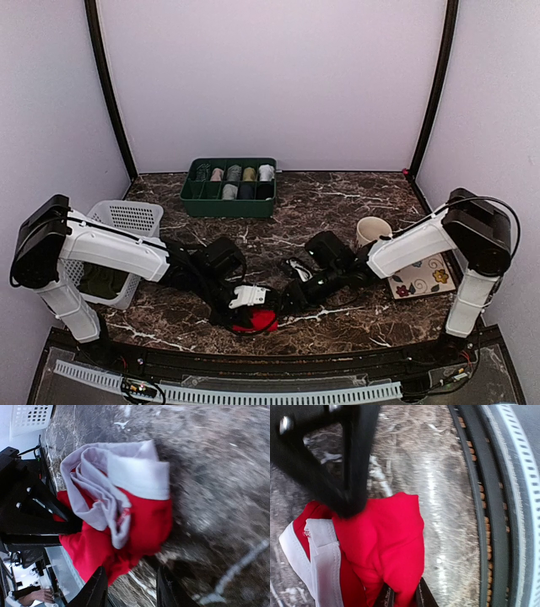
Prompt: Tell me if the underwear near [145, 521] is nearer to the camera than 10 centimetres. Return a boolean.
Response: true

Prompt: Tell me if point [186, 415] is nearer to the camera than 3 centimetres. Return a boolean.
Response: false

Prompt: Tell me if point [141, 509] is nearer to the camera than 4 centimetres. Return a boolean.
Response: false

